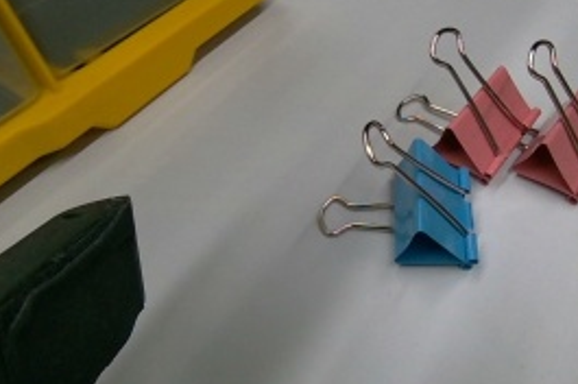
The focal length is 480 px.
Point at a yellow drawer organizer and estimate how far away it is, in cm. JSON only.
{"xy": [35, 40], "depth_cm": 18.4}
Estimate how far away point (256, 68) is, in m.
0.240
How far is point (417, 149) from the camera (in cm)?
17.0
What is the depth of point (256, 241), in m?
0.174
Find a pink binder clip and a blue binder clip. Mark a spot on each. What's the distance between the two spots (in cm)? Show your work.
Pink binder clip: pixel (563, 158), depth ≈ 17.2 cm
Blue binder clip: pixel (435, 228), depth ≈ 15.4 cm
Offset in the image plane ≈ 5.6 cm
Depth offset = 17.2 - 15.4 = 1.8 cm
Straight-line distance = sqrt(offset in the image plane^2 + depth offset^2) = sqrt(5.6^2 + 1.8^2) = 5.9 cm
